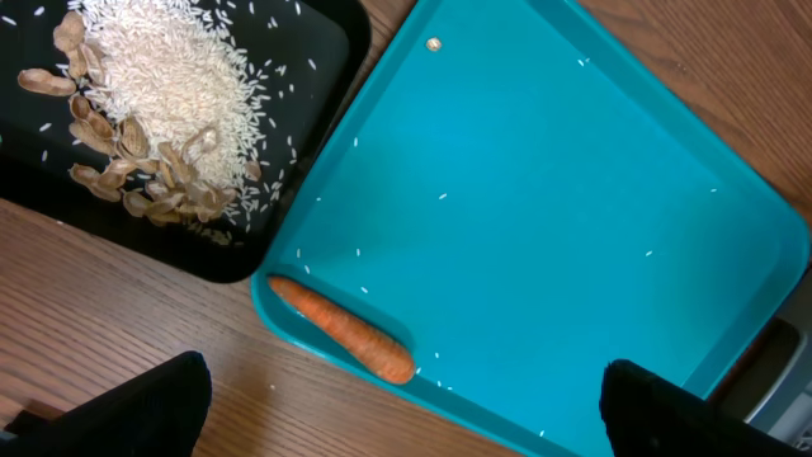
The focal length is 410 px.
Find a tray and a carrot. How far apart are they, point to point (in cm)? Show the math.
Tray: pixel (530, 220), depth ~ 31.6 cm
Carrot: pixel (368, 343), depth ~ 29.3 cm
Offset across the image ~ 15.1 cm
Depth offset = 31.6 - 29.3 = 2.3 cm
Distance = sqrt(offset across the image**2 + depth offset**2) = sqrt(15.1**2 + 2.3**2) = 15.3 cm
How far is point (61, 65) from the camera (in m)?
0.238
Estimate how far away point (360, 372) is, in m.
0.302
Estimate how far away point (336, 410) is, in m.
0.330
